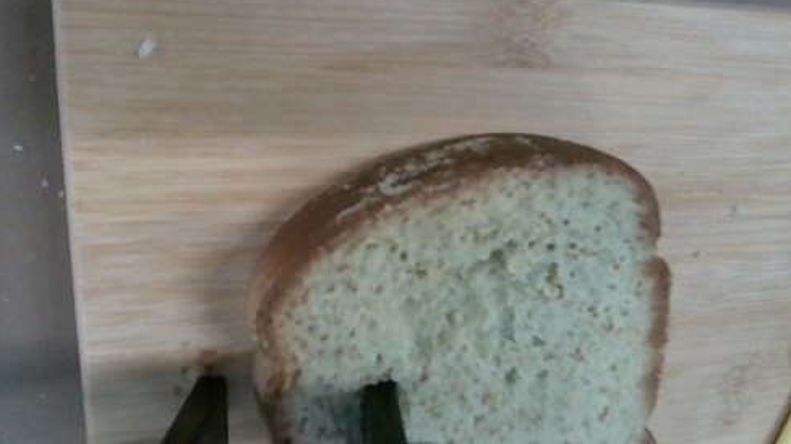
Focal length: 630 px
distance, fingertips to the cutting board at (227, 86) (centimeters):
9
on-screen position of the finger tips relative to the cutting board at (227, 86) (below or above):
below
